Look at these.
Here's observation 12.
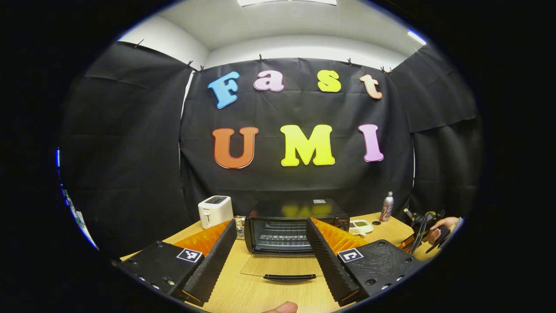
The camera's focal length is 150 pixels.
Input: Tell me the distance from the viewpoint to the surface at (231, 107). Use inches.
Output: 34.6 in
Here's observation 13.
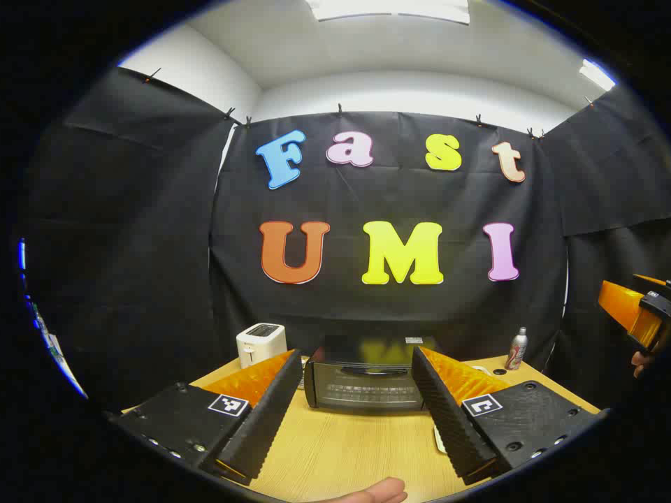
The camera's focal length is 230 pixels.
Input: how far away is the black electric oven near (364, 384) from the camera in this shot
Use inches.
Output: 15.2 in
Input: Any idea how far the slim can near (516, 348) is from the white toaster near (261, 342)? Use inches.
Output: 30.4 in
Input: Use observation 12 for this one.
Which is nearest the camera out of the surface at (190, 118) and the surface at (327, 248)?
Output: the surface at (327, 248)
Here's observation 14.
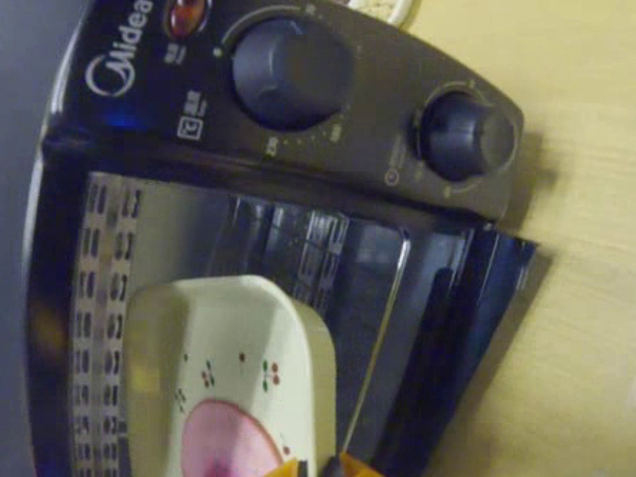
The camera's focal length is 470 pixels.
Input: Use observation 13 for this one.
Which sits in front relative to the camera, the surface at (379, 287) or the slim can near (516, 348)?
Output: the slim can near (516, 348)
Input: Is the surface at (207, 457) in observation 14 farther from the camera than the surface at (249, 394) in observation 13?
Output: yes
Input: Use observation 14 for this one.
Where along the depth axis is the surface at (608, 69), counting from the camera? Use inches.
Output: 6.7 in
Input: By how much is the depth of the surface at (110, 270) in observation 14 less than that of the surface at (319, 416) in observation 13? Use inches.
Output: 7.4 in
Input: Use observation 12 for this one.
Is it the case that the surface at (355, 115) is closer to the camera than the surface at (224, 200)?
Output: no
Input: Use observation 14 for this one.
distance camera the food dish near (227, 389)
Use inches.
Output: 7.0 in
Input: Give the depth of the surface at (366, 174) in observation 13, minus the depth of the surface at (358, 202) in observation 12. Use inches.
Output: 6.7 in
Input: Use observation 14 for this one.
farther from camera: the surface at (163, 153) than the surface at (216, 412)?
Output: no
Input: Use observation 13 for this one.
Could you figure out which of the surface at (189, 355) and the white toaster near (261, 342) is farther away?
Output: the surface at (189, 355)
